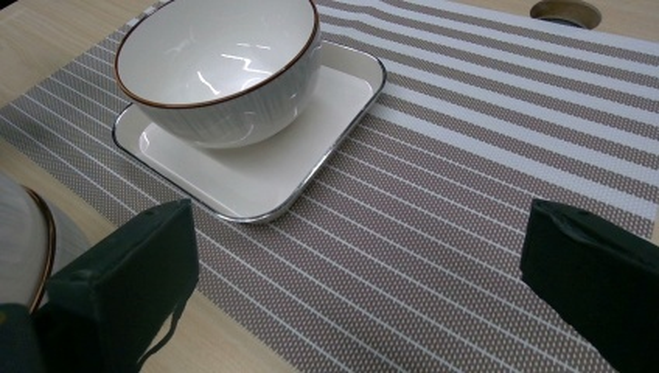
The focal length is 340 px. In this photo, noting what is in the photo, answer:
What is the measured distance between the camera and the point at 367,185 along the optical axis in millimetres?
201

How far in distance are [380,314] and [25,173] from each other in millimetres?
266

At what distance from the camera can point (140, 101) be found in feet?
0.543

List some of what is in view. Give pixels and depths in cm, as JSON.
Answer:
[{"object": "striped placemat", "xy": [481, 179], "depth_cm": 19.4}, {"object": "square white plate", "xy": [288, 159], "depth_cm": 21.7}]

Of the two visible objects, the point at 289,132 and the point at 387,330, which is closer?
the point at 387,330

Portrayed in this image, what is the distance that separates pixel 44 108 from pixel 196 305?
0.784 ft

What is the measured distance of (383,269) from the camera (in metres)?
0.173

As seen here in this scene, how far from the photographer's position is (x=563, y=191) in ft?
0.604

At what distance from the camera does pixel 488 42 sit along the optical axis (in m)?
0.259

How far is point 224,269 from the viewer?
0.184m

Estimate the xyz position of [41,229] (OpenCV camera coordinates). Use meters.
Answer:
(-0.110, 0.016, 0.128)

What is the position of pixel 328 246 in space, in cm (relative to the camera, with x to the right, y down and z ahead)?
(0.0, 3.3, 18.4)

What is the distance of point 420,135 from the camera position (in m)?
0.217

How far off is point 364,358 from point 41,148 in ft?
0.913

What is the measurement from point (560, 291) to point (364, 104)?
161mm

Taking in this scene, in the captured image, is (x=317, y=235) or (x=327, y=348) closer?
(x=327, y=348)

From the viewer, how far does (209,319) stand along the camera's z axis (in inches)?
6.69

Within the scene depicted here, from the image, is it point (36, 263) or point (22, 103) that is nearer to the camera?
point (36, 263)
